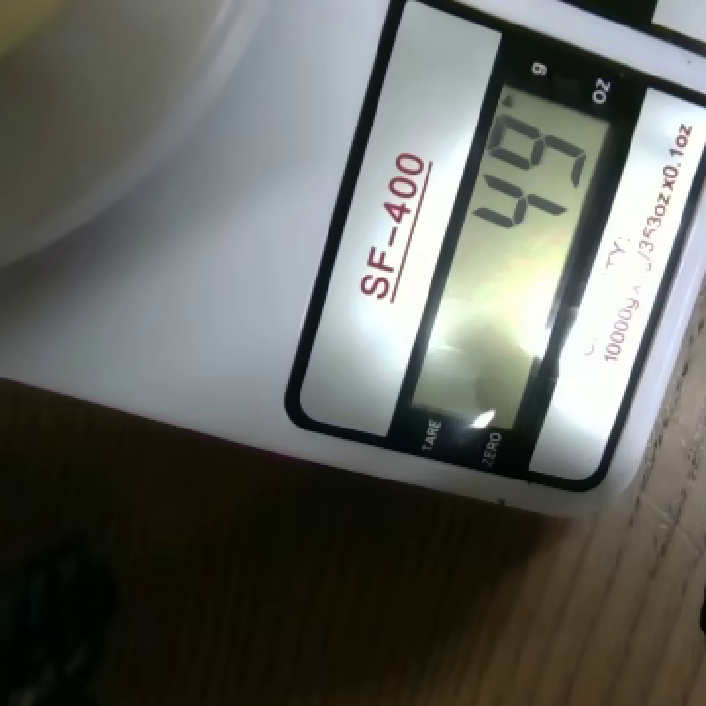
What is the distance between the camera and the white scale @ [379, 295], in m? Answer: 0.099 meters
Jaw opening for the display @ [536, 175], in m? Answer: 0.018 meters
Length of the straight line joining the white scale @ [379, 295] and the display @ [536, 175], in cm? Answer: 3.1 centimeters
